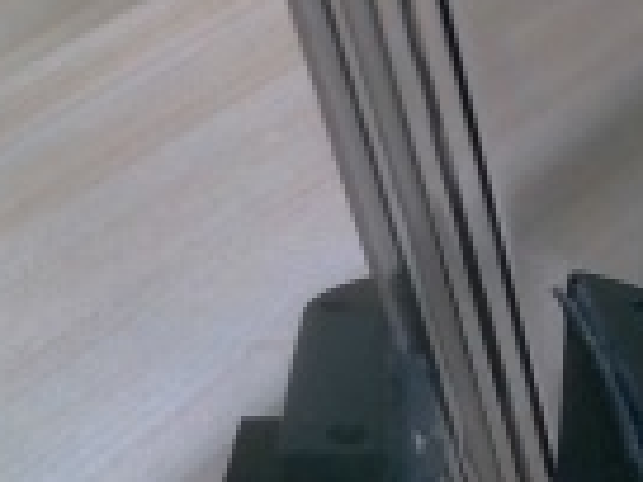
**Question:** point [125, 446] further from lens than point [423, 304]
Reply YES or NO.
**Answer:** YES

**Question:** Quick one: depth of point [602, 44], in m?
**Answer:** about 0.223 meters

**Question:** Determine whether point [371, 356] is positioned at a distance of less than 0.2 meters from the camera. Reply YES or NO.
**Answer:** YES

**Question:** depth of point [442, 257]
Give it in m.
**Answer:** about 0.082 meters

